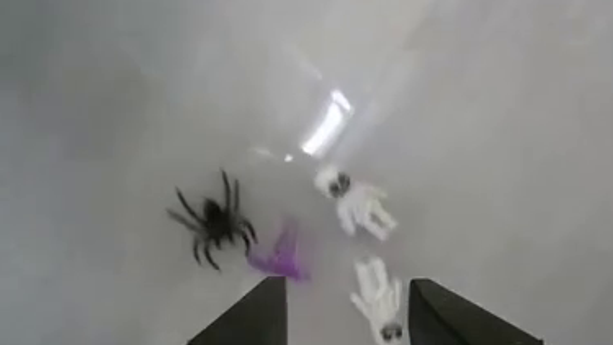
Input: Give the depth of point (43, 300) relative to the camera. Answer in m.
Output: 0.183
Input: From point (43, 300), how far is point (612, 144) in m?
Output: 0.234
Input: Please report the distance between the lens and point (612, 144). Answer in m.
Output: 0.226
Input: what is distance of point (123, 67) to the camera
Answer in m.
Output: 0.184
Input: Checking: how far is point (67, 107) from my camera right now in m?
Output: 0.181
Input: Depth of point (249, 94) from the viewer in m?
Output: 0.193
Input: What's the distance from my viewpoint to point (389, 43) in m?
Output: 0.202
